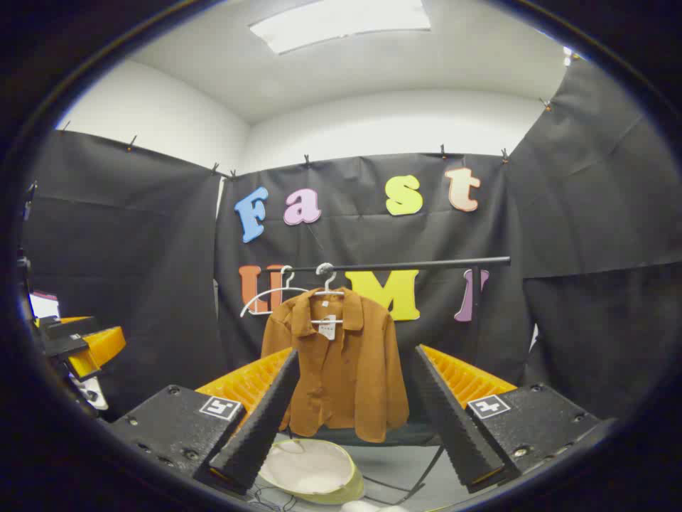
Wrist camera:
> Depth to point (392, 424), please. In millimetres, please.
Somewhere near 571 mm.
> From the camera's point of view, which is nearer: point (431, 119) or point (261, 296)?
Pretty sure it's point (261, 296).
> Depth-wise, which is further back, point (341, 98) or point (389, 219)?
Point (341, 98) is further.
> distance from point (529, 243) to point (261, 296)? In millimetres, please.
I'd say 1481 mm.
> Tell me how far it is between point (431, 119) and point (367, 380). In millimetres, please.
Best guess: 2120 mm.
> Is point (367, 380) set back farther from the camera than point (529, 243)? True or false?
false
